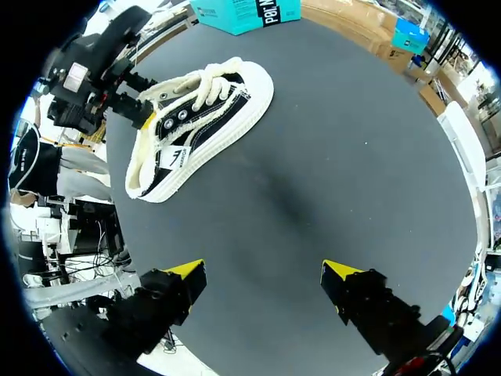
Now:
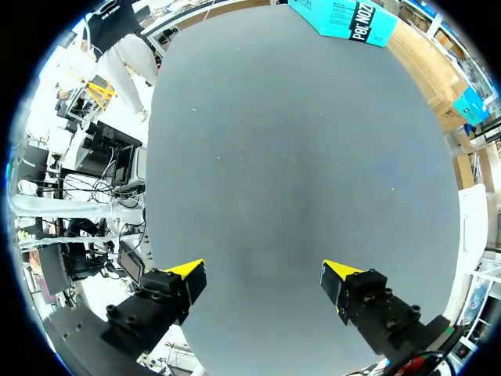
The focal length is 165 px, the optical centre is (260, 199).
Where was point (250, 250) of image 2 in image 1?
[241, 268]
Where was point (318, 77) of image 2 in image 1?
hidden
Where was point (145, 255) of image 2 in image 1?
hidden
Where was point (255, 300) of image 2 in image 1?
[272, 318]
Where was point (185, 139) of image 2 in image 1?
hidden
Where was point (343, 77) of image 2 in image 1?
[268, 57]
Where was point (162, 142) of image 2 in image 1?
[125, 194]
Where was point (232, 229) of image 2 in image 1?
[214, 252]
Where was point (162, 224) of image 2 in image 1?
hidden
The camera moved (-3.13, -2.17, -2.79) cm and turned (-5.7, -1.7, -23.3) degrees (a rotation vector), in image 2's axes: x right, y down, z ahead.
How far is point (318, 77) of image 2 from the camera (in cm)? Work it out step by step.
In image 1: hidden, so can't triangulate
Estimated depth ~ 23.4 cm
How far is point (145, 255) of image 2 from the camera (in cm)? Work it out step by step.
In image 1: hidden, so can't triangulate
Estimated depth ~ 75.1 cm
